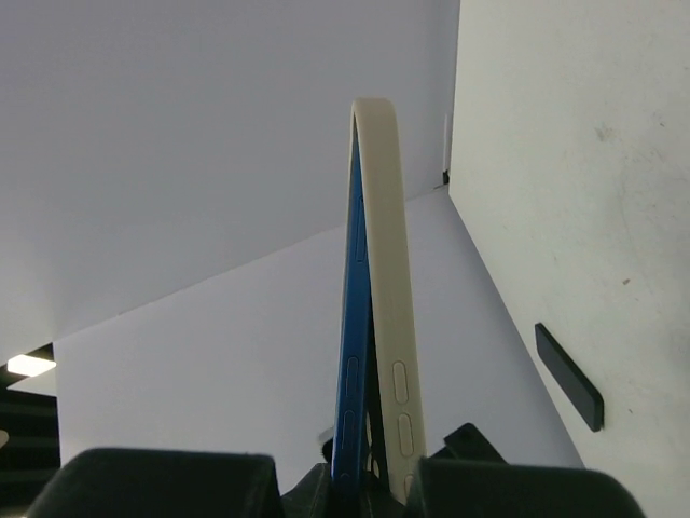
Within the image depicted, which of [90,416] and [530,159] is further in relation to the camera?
[90,416]

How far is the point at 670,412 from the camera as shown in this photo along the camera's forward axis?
0.334 meters

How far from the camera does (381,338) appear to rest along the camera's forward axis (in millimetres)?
103

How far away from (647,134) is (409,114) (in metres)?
0.471

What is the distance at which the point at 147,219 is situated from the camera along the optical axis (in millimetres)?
684

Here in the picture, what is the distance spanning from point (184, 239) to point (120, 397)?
0.367 metres

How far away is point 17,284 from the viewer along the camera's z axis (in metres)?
0.704

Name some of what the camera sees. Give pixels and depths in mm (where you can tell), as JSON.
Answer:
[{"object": "blue phone", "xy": [349, 324]}, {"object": "cream phone case", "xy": [386, 324], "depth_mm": 104}]

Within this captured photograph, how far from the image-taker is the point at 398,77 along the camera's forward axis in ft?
2.017

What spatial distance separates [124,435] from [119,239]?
1.321ft

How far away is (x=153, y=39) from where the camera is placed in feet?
1.466

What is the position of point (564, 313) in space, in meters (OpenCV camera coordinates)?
(0.239, 0.060, 0.455)

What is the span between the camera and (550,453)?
2.307 feet

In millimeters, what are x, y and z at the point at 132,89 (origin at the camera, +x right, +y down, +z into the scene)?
(-243, -195, 486)

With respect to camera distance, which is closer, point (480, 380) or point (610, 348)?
point (610, 348)

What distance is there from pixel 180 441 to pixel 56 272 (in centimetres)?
38.0

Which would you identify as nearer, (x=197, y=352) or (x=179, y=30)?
(x=179, y=30)

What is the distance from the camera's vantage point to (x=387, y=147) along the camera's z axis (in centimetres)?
10.8
